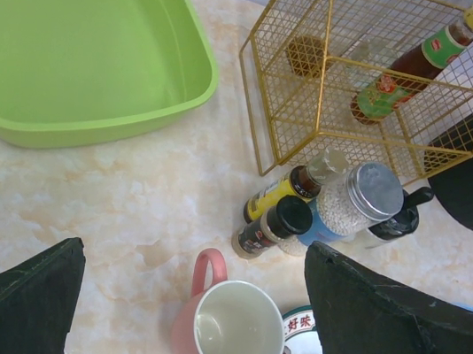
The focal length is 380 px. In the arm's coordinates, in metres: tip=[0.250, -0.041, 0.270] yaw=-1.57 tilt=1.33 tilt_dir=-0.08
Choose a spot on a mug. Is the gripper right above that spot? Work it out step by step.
Mug: at (227, 333)
Going straight down, the gripper lands at: (101, 330)
Gap right in the image ≈ 0.121 m
Gap up in the image ≈ 0.000 m
Image right, in the arm's axes = (cos(yaw), sin(yaw)) = (cos(-1.57), sin(-1.57)) = (0.001, -1.000)
Image up, in the arm's axes = (-sin(yaw), cos(yaw)) = (1.000, 0.001)
Move = gap right × image right + gap up × image up = 0.121 × (0.001, -1.000) + 0.000 × (1.000, 0.001) = (0.000, -0.121) m
New position = tip + move = (0.250, -0.041) + (0.000, -0.121) = (0.250, -0.162) m
Distance to move = √(0.000² + (-0.121)²) = 0.121 m
Lined up (within 0.02 m)? 0.121 ≥ 0.02, so no
